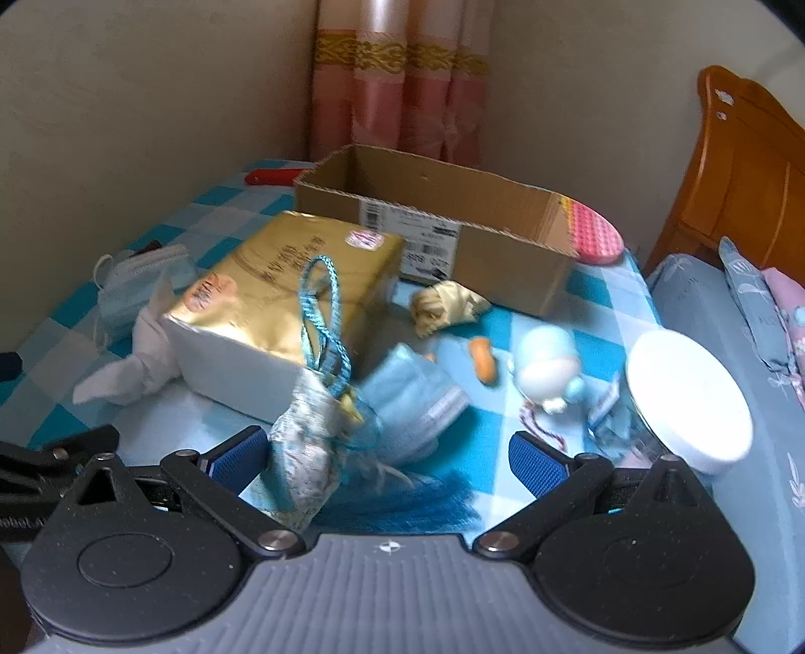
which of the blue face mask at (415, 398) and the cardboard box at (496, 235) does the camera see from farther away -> cardboard box
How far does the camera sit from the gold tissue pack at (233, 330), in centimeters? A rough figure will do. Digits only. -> 17
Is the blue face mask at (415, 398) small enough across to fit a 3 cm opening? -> No
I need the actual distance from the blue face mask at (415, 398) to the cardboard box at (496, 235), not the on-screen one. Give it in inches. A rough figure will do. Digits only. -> 6
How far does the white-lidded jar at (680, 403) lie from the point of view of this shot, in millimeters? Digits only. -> 150
